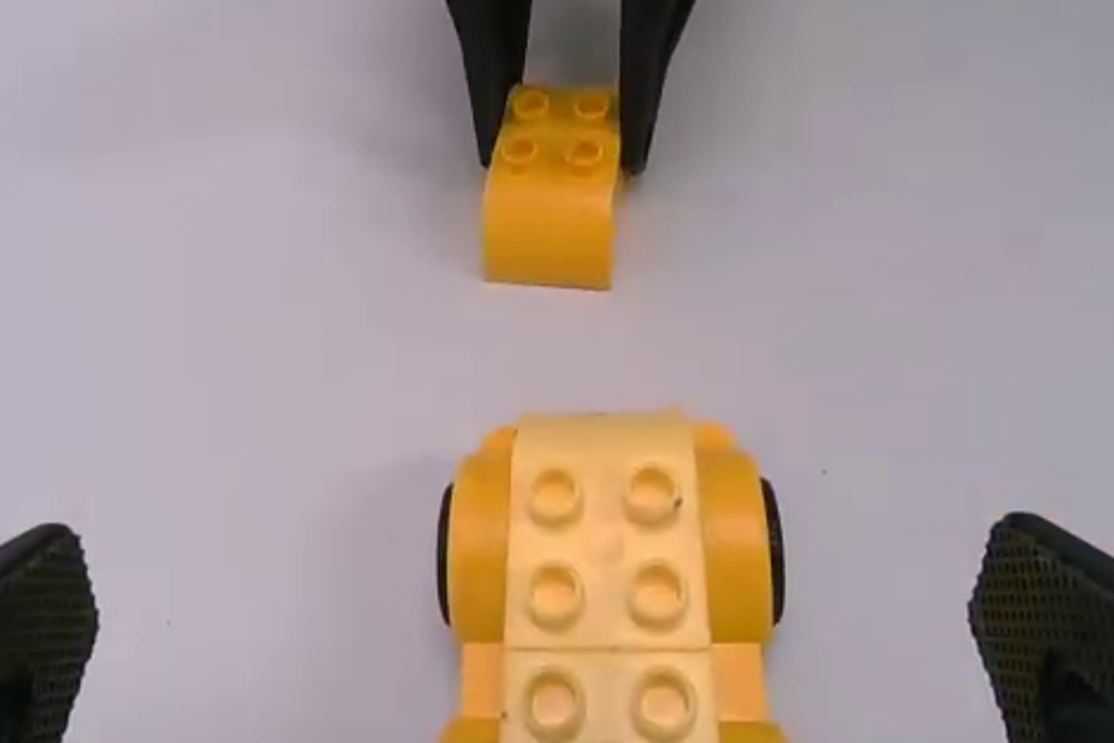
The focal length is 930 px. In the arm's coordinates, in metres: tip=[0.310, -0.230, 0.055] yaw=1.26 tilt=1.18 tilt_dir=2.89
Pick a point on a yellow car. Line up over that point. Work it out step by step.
Yellow car: pixel (606, 571)
Spot straight below the gripper: (590, 705)
Error right in the image ≈ 0.003 m
Error up in the image ≈ 0.019 m
Image right, in the arm's axes = (cos(yaw), sin(yaw)) = (cos(1.26), sin(1.26)) = (0.306, 0.952)
Image up, in the arm's axes = (-sin(yaw), cos(yaw)) = (-0.952, 0.306)
Move = error right × image right + error up × image up = 0.003 × (0.306, 0.952) + 0.019 × (-0.952, 0.306) = (-0.017, 0.009) m
New position = tip + move = (0.310, -0.230) + (-0.017, 0.009) = (0.293, -0.221) m
Distance to move = √((-0.017)² + 0.009²) = 0.019 m
Lined up already (within 0.02 m)? 0.019 < 0.02, so yes
